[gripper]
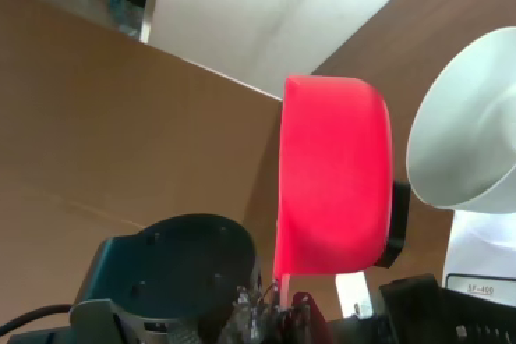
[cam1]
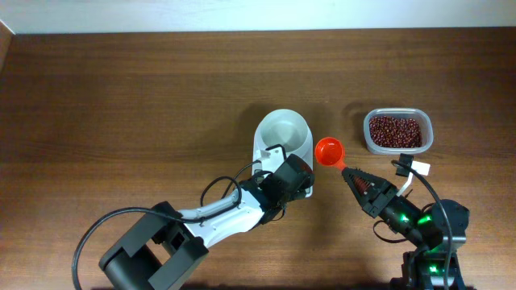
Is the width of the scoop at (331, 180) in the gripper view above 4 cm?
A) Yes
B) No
B)

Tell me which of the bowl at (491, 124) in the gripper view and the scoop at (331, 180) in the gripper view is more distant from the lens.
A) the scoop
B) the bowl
B)

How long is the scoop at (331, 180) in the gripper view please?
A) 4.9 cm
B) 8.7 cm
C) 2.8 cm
A)

